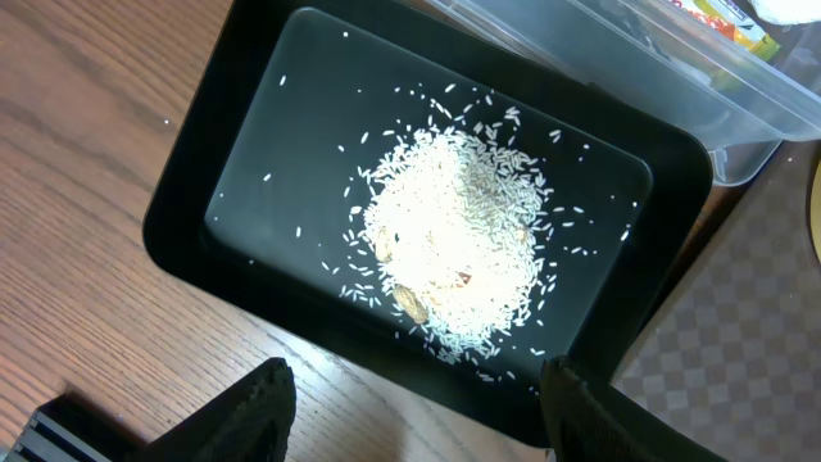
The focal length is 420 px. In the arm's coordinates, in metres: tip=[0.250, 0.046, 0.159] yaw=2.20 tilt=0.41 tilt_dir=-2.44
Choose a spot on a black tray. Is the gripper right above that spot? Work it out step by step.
Black tray: pixel (363, 49)
Spot straight below the gripper: (419, 274)
Error right in the image ≈ -0.037 m
Error up in the image ≈ 0.139 m
Image right, in the arm's axes = (cos(yaw), sin(yaw)) = (cos(2.20), sin(2.20)) = (-0.589, 0.808)
Image up, in the arm's axes = (-sin(yaw), cos(yaw)) = (-0.808, -0.589)
Move = error right * image right + error up * image up = -0.037 * (-0.589, 0.808) + 0.139 * (-0.808, -0.589) = (-0.091, -0.112) m
Target = tip + move = (0.250, 0.046) + (-0.091, -0.112) = (0.159, -0.066) m
Distance to move = sqrt((-0.091)^2 + (-0.112)^2) = 0.144 m
Lined up (within 0.02 m)? 0.144 >= 0.02, so no
